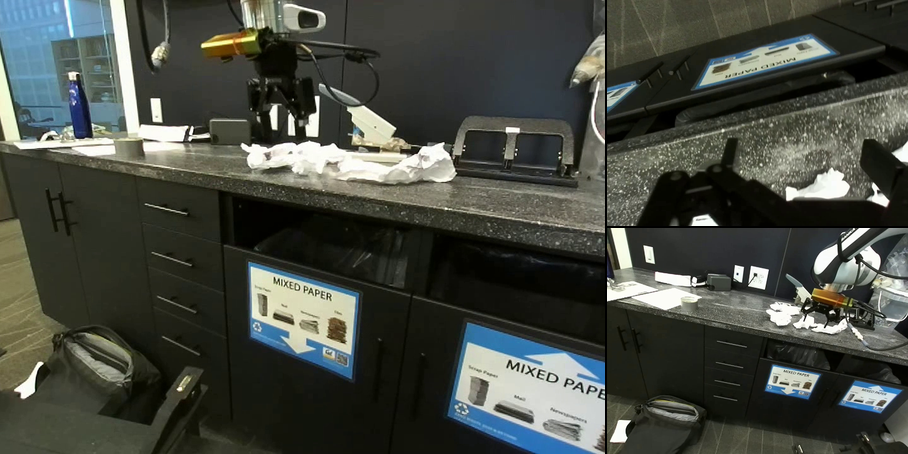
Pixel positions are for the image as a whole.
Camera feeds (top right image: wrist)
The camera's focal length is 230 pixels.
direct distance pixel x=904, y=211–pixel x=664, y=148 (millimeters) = 246
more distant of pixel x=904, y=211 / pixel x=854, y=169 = pixel x=854, y=169
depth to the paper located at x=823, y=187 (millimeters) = 302
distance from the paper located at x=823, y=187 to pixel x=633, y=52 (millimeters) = 1073
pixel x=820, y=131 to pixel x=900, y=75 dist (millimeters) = 113
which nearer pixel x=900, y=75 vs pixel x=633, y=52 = pixel x=900, y=75
